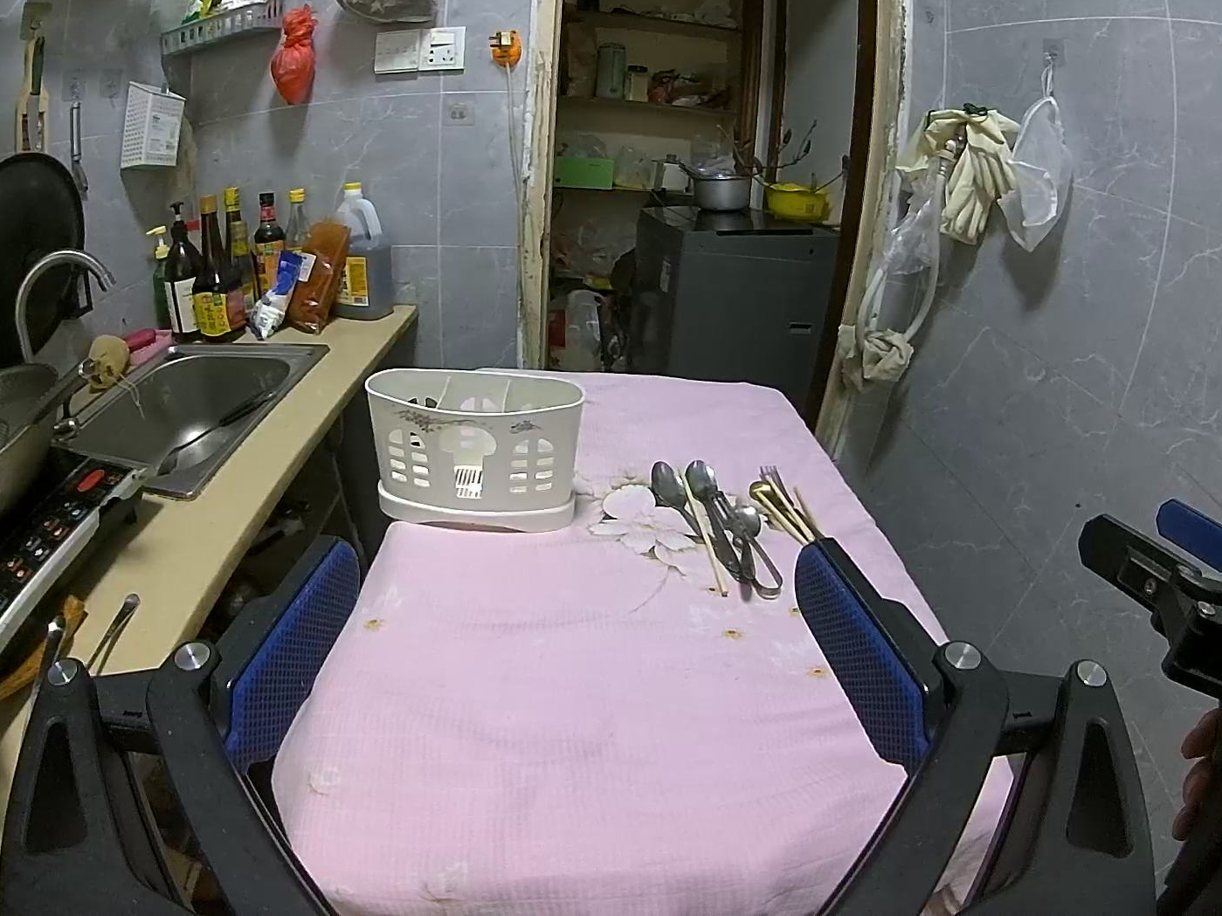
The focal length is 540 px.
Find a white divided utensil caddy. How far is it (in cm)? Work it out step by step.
Position in the image: (472, 449)
Endpoints: (375, 438), (574, 456)
Apparent size = sqrt((574 - 375)^2 + (456 - 438)^2) = 200 px
Real size ≈ 17.7 cm
Distance from the camera = focal length * real size / apparent size = 540 * 17.7 / 200 = 47.8 cm
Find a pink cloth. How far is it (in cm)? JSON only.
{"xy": [535, 725], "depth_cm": 29.9}
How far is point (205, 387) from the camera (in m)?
0.80
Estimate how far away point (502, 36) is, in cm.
79.4
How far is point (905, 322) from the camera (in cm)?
100.3
